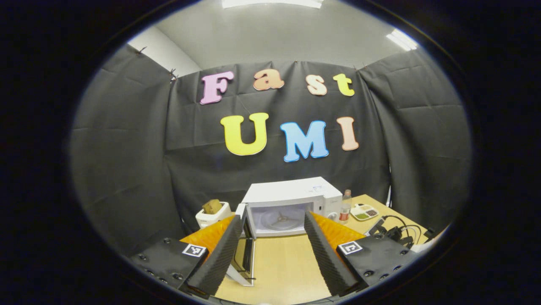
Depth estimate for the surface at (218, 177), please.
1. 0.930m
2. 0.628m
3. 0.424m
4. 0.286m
1
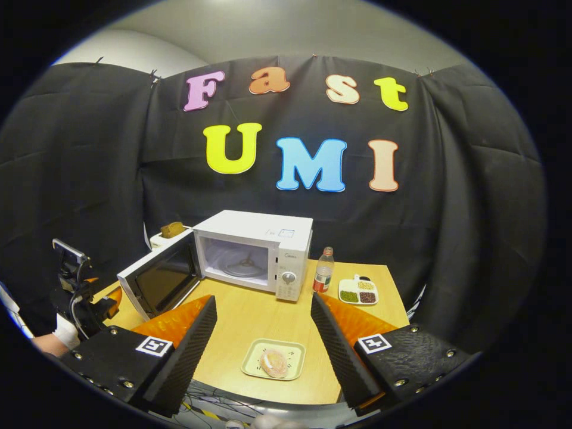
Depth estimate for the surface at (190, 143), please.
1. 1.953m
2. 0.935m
2
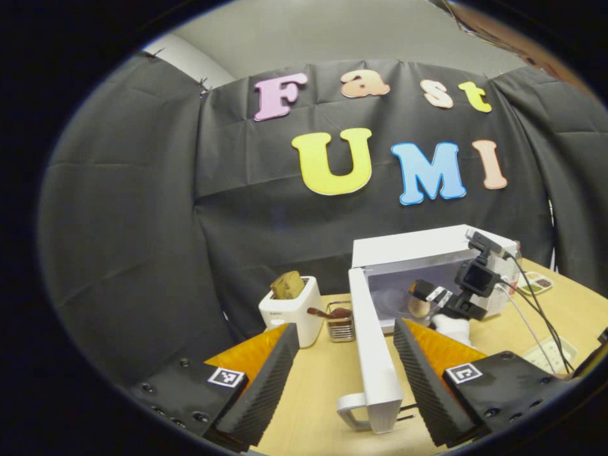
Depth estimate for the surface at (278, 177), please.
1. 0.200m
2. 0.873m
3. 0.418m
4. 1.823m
2
